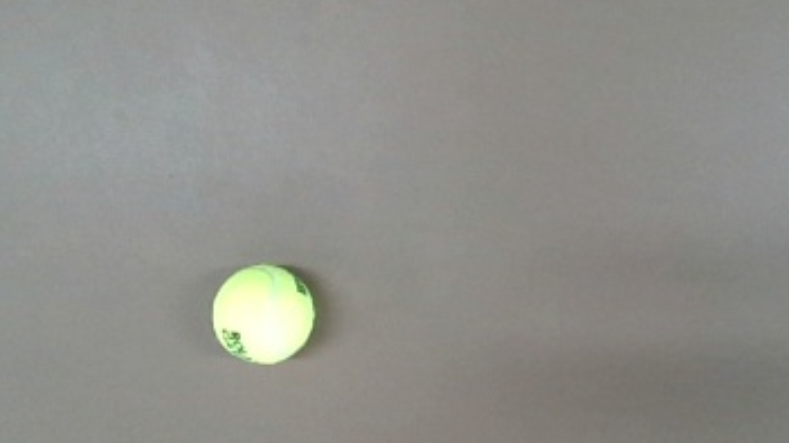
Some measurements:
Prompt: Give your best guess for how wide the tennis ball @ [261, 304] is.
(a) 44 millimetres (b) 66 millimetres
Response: (b)

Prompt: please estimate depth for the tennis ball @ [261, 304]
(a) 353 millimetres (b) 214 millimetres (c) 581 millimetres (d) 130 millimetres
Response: (c)

